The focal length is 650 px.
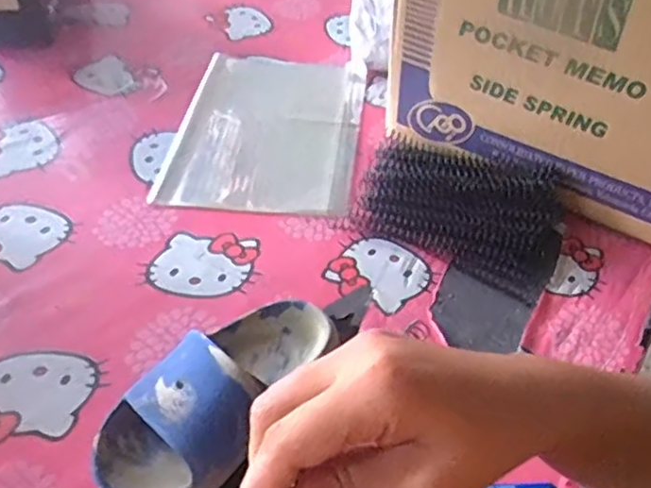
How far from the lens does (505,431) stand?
0.23 metres

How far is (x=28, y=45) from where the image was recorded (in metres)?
0.79

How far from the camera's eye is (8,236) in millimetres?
584

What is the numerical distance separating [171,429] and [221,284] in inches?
6.32

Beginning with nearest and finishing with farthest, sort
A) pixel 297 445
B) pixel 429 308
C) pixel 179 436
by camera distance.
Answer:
pixel 297 445 < pixel 179 436 < pixel 429 308

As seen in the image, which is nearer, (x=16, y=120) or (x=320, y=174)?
(x=320, y=174)

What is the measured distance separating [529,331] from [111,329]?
12.34 inches

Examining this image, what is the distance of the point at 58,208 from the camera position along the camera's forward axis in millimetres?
608

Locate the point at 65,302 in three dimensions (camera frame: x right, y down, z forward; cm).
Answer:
(-19.2, 4.5, 52.7)

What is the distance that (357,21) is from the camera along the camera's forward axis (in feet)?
2.44

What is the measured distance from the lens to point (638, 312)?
0.50 metres

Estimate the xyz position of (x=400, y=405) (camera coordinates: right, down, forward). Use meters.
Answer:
(0.026, 0.056, 0.221)

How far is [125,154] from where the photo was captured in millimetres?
659

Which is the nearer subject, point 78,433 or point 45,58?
point 78,433

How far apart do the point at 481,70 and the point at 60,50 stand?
0.50 m

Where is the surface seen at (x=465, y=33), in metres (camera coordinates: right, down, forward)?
(0.119, -0.177, 0.543)

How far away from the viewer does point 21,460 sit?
43.6cm

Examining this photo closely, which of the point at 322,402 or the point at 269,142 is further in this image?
the point at 269,142

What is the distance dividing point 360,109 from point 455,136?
13.7 centimetres

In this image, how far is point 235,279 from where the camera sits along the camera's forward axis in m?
0.54

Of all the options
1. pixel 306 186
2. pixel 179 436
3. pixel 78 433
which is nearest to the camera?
pixel 179 436

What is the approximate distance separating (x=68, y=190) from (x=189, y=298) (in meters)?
0.18

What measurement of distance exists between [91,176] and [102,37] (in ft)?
0.88
